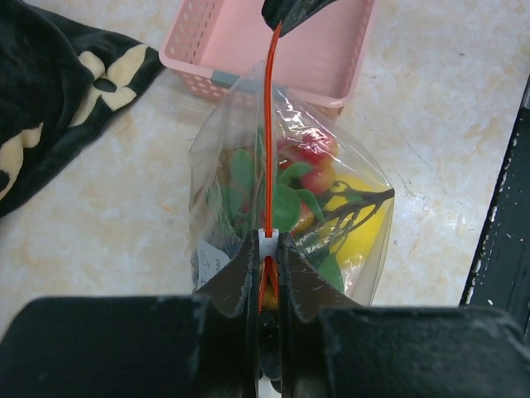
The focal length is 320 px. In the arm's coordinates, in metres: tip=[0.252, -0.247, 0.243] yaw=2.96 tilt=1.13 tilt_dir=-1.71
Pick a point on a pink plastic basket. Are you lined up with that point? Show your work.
Pink plastic basket: at (218, 37)
Spot straight below the gripper: (293, 266)
Error right in the image ~ -0.094 m
Error up in the image ~ 0.302 m
Image right, in the arm's axes = (cos(yaw), sin(yaw)) = (cos(2.96), sin(2.96)) = (-0.984, 0.181)
Image up, in the arm's axes = (-sin(yaw), cos(yaw)) = (-0.181, -0.984)
Move = error right * image right + error up * image up = -0.094 * (-0.984, 0.181) + 0.302 * (-0.181, -0.984) = (0.038, -0.314) m
Goal = tip + move = (0.252, -0.247) + (0.038, -0.314) = (0.290, -0.561) m
Length of the move = sqrt(0.038**2 + (-0.314)**2) = 0.316 m
Lined up (within 0.02 m)? 0.316 >= 0.02, so no
